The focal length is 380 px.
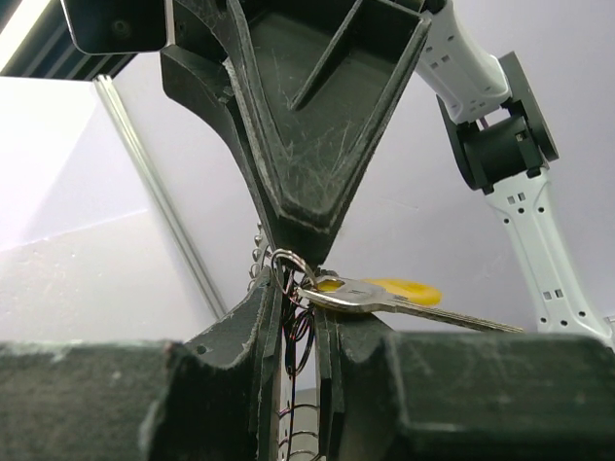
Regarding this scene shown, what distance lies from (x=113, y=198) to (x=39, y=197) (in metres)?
0.153

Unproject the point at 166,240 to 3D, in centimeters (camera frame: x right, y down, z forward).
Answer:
(-35.5, 2.6, 96.6)

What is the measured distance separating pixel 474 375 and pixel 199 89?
0.154 meters

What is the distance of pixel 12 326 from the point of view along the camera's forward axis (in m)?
0.659

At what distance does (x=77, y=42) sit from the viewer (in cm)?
17.3

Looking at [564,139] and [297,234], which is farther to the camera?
[564,139]

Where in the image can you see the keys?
[387, 295]

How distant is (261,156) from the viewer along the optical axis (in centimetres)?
9.7

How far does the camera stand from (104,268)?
2.690 feet

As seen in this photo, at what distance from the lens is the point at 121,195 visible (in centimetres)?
90.9

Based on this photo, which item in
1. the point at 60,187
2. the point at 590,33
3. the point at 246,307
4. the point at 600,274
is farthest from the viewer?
the point at 60,187

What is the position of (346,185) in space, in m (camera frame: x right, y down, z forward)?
(0.009, -0.010, 0.088)

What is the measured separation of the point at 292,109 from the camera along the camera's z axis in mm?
99

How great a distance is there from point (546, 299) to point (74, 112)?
989 millimetres

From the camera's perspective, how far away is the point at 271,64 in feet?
0.357

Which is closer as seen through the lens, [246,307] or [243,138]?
[246,307]

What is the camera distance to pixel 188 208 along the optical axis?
97.2cm

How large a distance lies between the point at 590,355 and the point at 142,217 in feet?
3.272
